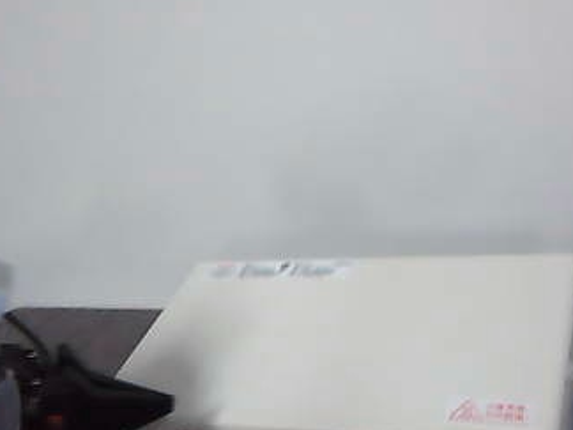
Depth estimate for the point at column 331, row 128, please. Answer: 85.6 cm
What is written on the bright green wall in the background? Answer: The background is not bright green but a plain pale grey, and no writing is visible on it.
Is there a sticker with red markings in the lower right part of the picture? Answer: Yes, there is a sticker with red markings in the lower right part of the picture.
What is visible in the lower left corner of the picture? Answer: A black gripper jaw
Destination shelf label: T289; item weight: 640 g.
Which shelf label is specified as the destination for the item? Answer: The specified destination shelf label is T289.
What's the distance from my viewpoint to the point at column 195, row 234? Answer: 101.4 cm
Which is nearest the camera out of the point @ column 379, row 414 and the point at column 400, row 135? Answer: the point @ column 379, row 414
